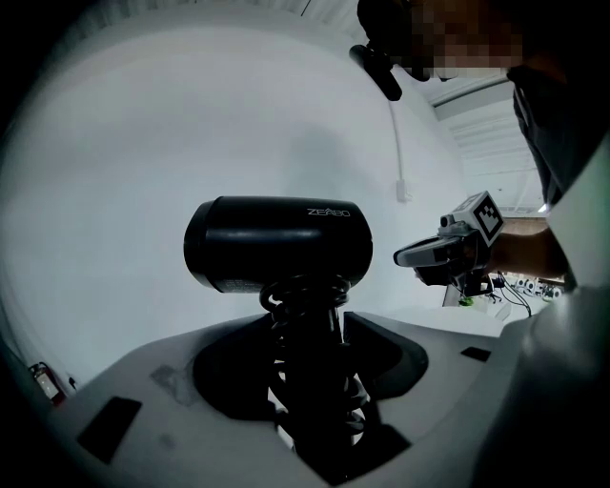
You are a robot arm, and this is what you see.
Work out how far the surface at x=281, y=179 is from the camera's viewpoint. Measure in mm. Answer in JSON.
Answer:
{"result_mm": 364}
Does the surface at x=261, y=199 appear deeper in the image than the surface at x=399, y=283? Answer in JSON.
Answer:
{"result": false}
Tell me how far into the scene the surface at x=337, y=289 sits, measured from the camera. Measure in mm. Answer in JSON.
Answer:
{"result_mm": 100}
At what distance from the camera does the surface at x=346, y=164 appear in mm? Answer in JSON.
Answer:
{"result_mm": 440}
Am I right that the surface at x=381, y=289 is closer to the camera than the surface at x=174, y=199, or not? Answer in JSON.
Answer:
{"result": false}
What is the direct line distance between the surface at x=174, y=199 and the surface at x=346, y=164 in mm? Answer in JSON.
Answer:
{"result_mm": 507}
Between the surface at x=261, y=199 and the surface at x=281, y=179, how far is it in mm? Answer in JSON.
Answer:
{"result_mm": 297}
